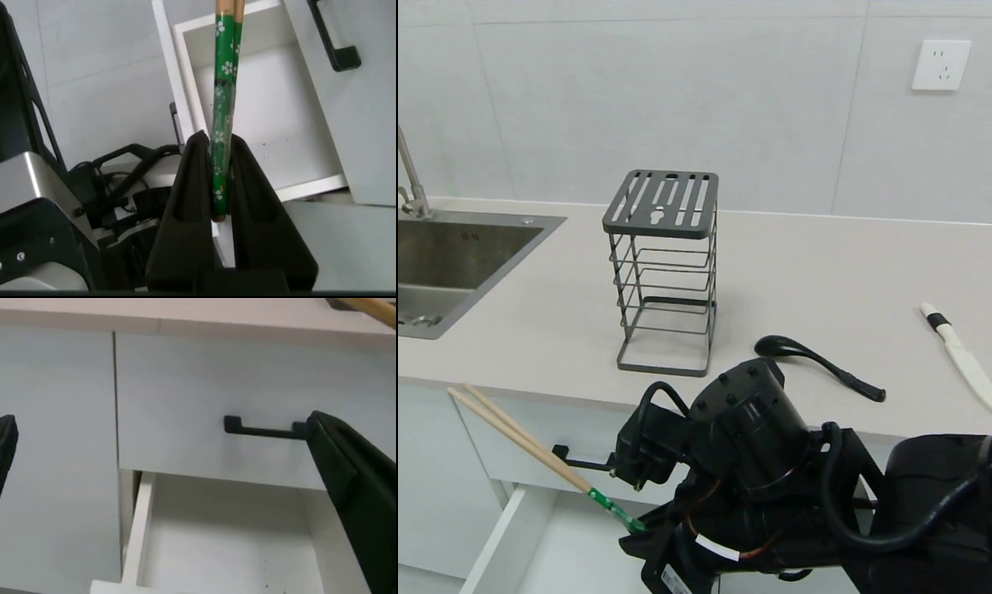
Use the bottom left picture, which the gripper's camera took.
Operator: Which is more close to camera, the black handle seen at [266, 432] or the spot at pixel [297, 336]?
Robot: The spot at pixel [297, 336].
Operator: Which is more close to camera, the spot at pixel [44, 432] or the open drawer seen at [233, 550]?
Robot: The spot at pixel [44, 432].
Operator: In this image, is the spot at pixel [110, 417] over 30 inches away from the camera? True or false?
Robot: False.
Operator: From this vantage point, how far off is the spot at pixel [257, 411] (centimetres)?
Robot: ~47.2 centimetres.
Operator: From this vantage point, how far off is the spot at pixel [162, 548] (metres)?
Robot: ~0.648 metres.
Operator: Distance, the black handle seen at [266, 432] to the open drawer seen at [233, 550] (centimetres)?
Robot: ~28.1 centimetres.
